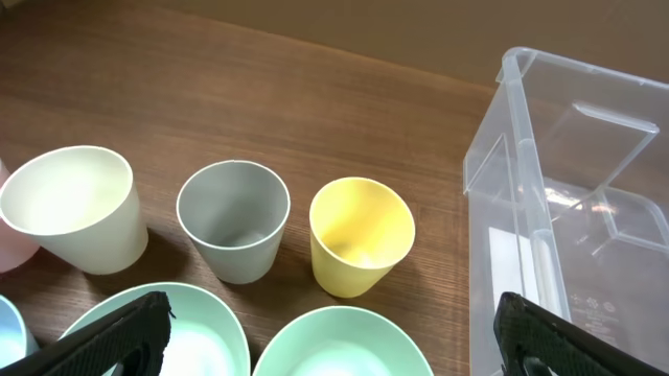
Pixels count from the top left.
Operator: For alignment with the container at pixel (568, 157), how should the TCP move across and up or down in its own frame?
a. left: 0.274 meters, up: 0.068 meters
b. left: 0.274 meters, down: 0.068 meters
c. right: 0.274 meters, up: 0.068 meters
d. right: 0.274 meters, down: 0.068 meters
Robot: d.
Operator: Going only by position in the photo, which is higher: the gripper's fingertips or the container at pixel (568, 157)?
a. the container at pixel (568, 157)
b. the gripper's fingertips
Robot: a.
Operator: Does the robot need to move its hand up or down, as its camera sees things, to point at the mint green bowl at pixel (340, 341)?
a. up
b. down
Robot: b.
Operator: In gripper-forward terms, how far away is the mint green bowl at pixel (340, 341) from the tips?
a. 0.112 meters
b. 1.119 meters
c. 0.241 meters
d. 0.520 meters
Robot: a.
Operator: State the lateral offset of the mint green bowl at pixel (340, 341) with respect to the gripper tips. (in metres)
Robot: Right: 0.004 meters.
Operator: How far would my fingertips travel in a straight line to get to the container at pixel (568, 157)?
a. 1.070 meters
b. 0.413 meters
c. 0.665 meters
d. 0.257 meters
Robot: b.
